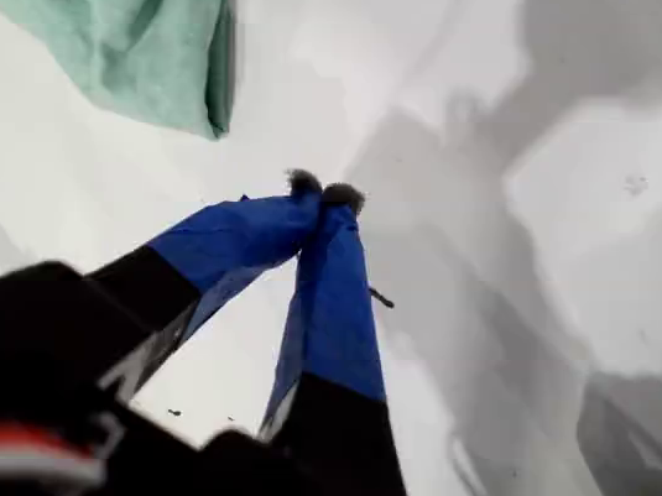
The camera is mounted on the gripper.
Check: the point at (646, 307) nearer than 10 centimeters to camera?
No.
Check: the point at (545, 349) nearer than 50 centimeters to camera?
Yes.
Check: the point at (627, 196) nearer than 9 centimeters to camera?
No.
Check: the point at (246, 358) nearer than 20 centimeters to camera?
No.
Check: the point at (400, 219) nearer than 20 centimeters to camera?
No.
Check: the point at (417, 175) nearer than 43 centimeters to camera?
Yes.
